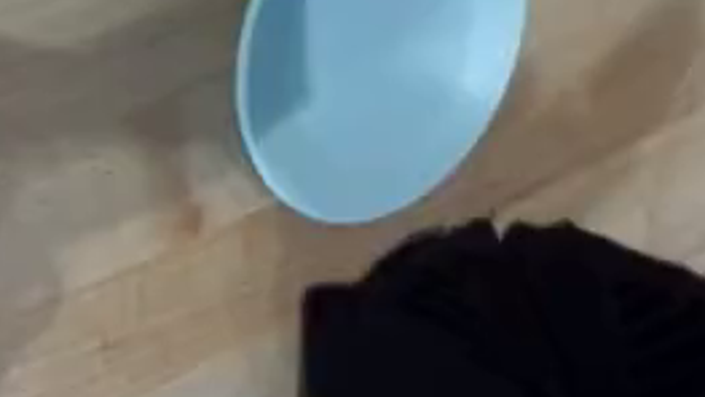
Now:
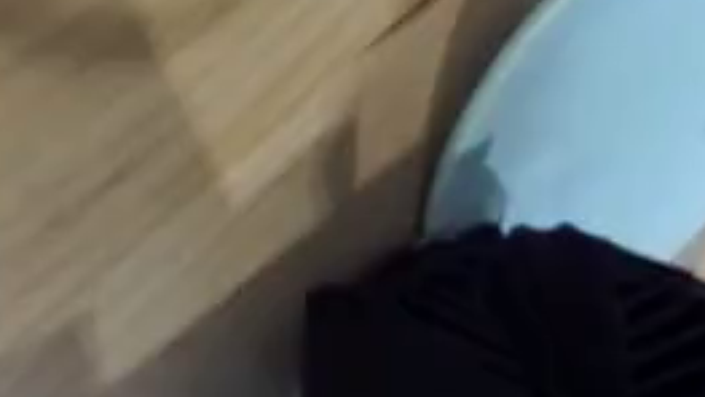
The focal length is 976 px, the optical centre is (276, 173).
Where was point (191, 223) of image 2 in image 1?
out of view
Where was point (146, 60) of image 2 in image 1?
out of view
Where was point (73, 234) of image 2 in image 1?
out of view
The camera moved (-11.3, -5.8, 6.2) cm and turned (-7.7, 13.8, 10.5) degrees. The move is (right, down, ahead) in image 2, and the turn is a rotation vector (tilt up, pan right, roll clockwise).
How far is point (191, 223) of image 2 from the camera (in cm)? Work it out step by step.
Match in image 1: out of view, so can't triangulate
Estimated depth ≈ 12.9 cm
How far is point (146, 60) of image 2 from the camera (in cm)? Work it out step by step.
Match in image 1: out of view, so can't triangulate
Estimated depth ≈ 11.1 cm
